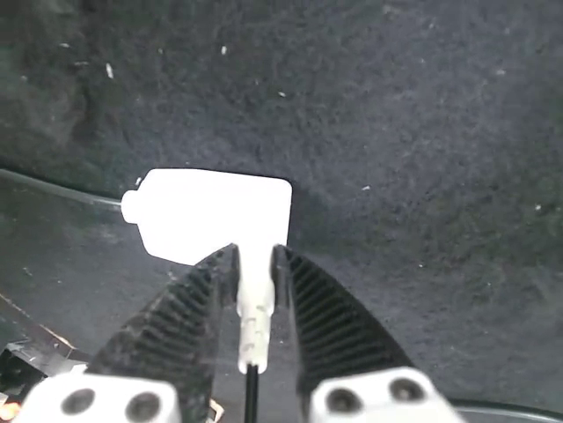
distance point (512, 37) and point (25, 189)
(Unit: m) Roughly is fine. 0.17 metres.
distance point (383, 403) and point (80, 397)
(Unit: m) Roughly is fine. 0.06 metres.
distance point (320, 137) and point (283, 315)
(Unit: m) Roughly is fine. 0.09 metres.
